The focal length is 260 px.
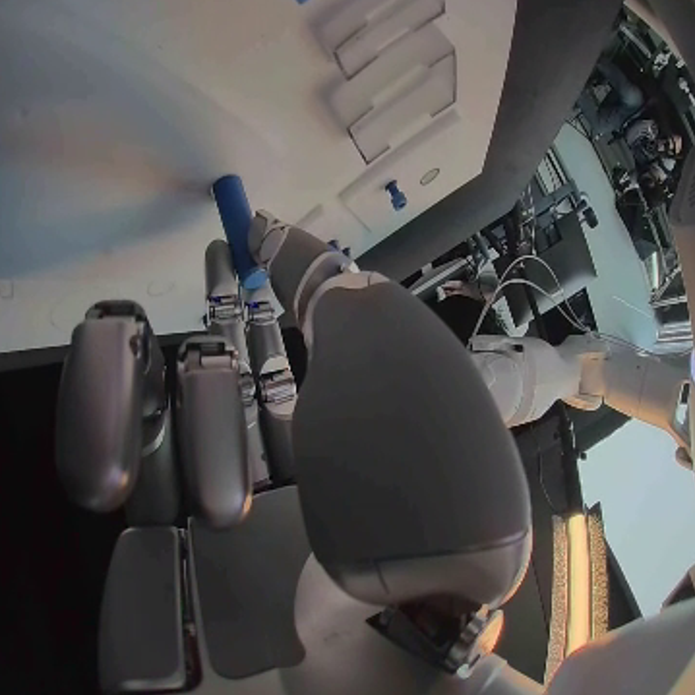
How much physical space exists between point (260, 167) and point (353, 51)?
73 mm

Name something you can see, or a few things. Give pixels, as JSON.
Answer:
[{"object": "board", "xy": [93, 120]}]

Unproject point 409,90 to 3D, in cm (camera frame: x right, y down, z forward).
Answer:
(3.4, -10.3, 10.5)

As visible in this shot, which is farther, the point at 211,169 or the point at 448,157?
the point at 448,157

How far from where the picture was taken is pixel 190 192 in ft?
0.370

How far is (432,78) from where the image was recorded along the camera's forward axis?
0.100 metres

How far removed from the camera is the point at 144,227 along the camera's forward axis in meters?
0.111

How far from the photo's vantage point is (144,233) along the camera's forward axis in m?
0.114

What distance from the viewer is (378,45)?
8.0 cm

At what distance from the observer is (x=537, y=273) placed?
1.255 m

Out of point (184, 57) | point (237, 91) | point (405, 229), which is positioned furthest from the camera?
point (405, 229)

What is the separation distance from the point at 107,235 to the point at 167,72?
0.083 metres

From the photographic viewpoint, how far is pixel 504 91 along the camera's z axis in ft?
0.508

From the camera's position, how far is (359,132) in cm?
11.7

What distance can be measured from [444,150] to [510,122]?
103mm

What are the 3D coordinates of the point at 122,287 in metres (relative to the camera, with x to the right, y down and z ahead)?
(-0.158, -0.033, 0.139)

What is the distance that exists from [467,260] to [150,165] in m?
1.796

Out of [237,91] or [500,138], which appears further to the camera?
[500,138]
